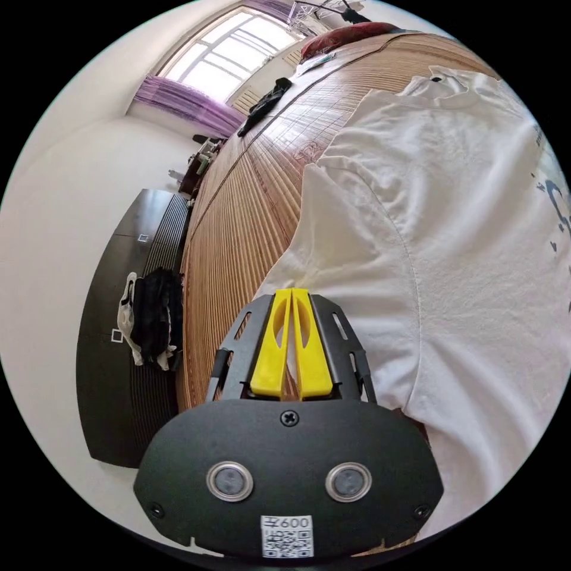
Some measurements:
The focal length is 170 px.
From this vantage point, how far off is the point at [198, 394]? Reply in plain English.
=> Close to 35.2cm.
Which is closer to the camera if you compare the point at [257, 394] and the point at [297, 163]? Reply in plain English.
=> The closer one is the point at [257, 394].
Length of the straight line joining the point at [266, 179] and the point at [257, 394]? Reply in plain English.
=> 35.5cm
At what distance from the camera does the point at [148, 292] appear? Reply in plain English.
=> Its depth is about 47.0cm.
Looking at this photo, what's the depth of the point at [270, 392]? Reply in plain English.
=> Approximately 6.2cm.
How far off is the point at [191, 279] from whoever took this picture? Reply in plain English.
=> It's roughly 53.9cm from the lens.
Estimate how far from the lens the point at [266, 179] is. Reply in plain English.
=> 29.5cm from the camera.
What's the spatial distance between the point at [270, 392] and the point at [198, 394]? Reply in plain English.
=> Somewhere around 43.4cm.
